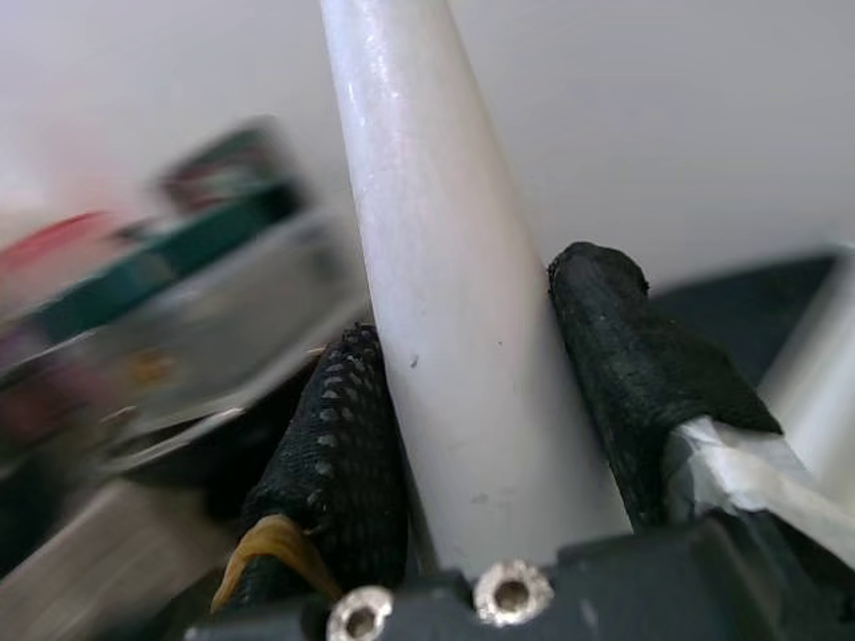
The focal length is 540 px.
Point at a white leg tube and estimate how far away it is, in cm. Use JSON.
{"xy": [512, 477], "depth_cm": 7.5}
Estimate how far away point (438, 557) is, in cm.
7.3
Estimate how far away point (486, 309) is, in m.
0.081
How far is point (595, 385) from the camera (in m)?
0.069
